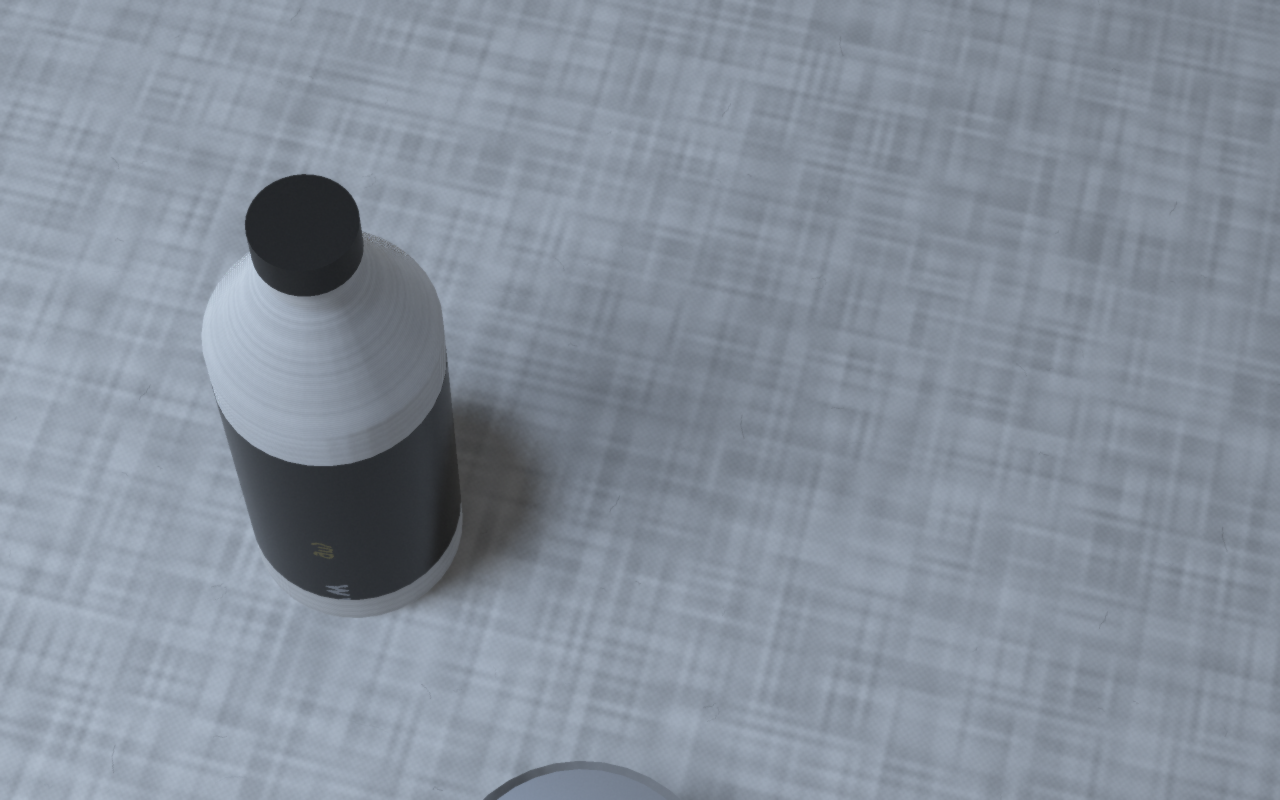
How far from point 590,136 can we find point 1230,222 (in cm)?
23.3

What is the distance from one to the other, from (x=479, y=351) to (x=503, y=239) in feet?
0.151

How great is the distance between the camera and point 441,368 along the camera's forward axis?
0.670 meters

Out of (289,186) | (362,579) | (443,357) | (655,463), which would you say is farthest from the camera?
(655,463)

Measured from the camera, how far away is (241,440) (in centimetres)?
67.1

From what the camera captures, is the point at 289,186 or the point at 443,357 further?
the point at 443,357

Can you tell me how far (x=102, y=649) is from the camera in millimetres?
755

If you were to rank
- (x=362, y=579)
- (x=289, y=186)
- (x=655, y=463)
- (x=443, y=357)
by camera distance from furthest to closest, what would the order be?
(x=655, y=463) → (x=362, y=579) → (x=443, y=357) → (x=289, y=186)

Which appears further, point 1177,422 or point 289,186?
point 1177,422

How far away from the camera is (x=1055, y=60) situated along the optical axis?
87.5 cm

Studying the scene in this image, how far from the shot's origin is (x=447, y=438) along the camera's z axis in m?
0.706

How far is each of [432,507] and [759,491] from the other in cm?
12.3

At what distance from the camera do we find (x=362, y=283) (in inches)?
24.90

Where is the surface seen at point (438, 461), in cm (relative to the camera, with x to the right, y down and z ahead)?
(-6.0, 1.8, 70.4)

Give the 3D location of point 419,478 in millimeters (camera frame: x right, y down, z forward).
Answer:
(-66, 23, 697)

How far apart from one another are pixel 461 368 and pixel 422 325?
152 mm

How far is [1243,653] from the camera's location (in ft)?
2.509

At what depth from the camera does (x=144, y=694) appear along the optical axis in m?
0.749

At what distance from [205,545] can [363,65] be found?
0.199 meters

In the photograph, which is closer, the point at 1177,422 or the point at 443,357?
the point at 443,357

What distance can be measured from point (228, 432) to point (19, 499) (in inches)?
5.25

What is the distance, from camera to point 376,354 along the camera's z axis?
0.642 meters

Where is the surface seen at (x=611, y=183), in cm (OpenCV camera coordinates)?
(-1.0, -7.8, 84.4)
